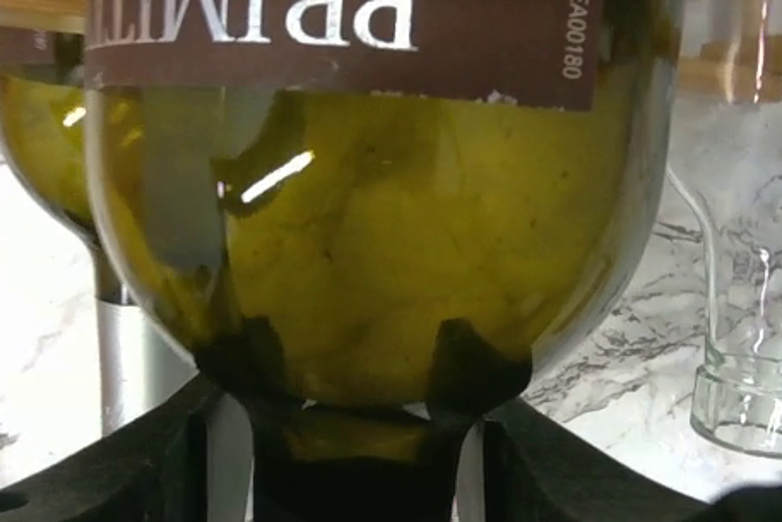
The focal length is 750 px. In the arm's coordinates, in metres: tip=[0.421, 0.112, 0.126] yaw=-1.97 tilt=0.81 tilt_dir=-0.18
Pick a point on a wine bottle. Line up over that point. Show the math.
Wine bottle: at (385, 23)
Going straight down, the gripper lands at: (356, 362)
Error right in the image ≈ 0.024 m
Error up in the image ≈ 0.049 m
Image right, in the arm's axes = (cos(yaw), sin(yaw)) = (cos(-1.97), sin(-1.97)) = (-0.389, -0.921)
Image up, in the arm's axes = (-sin(yaw), cos(yaw)) = (0.921, -0.389)
Move = error right · image right + error up · image up = 0.024 · (-0.389, -0.921) + 0.049 · (0.921, -0.389) = (0.036, -0.041) m
Goal = tip + move = (0.421, 0.112) + (0.036, -0.041) = (0.457, 0.071) m
Distance to move = √(0.036² + (-0.041)²) = 0.055 m
Lined up already (within 0.02 m)? 0.055 ≥ 0.02, so no
